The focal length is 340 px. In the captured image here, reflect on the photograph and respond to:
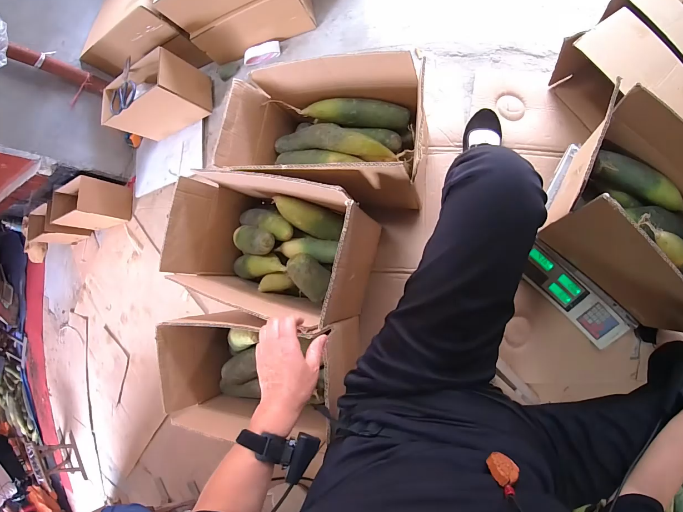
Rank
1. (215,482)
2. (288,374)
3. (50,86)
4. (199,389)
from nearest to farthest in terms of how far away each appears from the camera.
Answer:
(215,482), (288,374), (199,389), (50,86)

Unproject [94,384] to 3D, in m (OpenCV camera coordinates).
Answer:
(-1.115, 0.566, 1.171)

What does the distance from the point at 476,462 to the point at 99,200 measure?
47.56 inches

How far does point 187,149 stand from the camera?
1017mm

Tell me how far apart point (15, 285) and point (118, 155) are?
1.72 m

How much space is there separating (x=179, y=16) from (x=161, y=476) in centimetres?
161.0

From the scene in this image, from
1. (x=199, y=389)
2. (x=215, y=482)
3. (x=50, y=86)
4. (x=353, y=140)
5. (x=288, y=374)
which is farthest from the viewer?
(x=50, y=86)

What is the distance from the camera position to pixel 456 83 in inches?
30.09

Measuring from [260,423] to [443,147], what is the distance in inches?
27.39

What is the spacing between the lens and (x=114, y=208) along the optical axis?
98.8cm

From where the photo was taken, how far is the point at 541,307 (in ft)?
2.12

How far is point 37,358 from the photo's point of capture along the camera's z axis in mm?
1490

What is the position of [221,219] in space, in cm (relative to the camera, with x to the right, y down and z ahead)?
(-27.2, -8.5, 74.8)

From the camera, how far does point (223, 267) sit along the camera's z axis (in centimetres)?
76.9

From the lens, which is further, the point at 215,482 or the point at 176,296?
the point at 176,296

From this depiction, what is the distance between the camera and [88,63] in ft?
2.61

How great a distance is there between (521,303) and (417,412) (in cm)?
44.6

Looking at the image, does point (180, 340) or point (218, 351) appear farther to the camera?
point (218, 351)

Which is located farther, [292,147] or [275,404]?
[292,147]

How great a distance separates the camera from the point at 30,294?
152.8 cm

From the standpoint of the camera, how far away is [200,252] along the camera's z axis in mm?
698

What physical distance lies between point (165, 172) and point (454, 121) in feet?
3.00

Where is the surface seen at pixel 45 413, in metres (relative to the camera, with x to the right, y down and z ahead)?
(-1.942, 1.009, 1.426)
